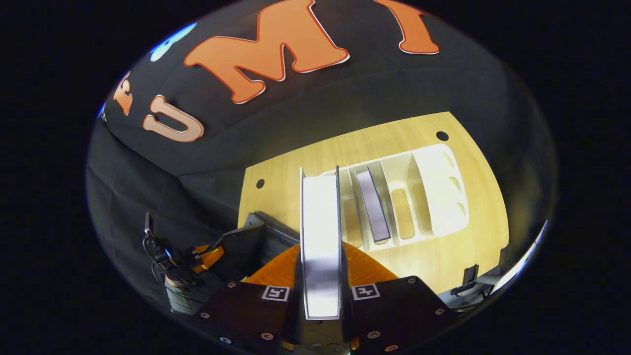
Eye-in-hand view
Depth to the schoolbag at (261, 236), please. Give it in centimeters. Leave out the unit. 54.1
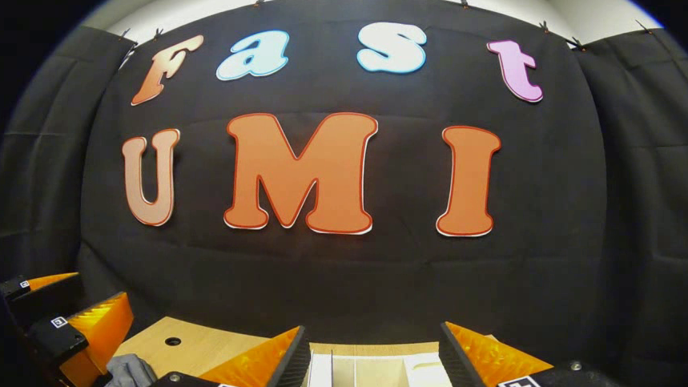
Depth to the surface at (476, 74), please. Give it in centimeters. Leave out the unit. 57.9
